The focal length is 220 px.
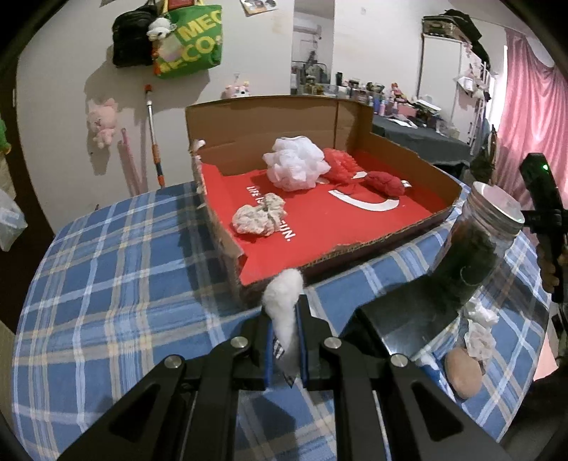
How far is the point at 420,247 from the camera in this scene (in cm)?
23.7

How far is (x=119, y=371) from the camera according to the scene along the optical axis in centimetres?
11.8

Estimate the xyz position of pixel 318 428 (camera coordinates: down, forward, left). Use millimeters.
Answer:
(122, 106, -23)

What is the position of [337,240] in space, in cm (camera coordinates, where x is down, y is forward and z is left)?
(-0.7, 24.3, -6.0)

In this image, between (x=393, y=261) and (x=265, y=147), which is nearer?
(x=393, y=261)

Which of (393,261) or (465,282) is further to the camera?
(393,261)

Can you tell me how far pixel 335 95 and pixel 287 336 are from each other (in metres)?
1.44

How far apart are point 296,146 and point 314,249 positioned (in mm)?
162

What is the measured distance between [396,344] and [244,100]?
361mm

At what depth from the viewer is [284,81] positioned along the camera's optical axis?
1018mm

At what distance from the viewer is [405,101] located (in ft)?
4.03

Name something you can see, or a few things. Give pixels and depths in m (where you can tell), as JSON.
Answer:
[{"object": "tan round sponge", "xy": [463, 372]}, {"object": "tall lidded jar", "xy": [476, 244]}, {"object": "cardboard box", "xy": [269, 117], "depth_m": 0.323}, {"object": "crumpled tissue wad", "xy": [257, 214], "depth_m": 0.221}, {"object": "white mesh puff", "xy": [294, 163]}, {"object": "red yarn ball", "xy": [387, 183], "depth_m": 0.322}]

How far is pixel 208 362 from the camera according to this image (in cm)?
6.6

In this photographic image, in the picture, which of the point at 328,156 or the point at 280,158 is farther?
the point at 328,156

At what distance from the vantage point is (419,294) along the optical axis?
11.5cm

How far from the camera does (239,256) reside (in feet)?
0.47

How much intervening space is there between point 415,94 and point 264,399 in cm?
232.3

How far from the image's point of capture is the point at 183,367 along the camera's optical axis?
0.06 metres
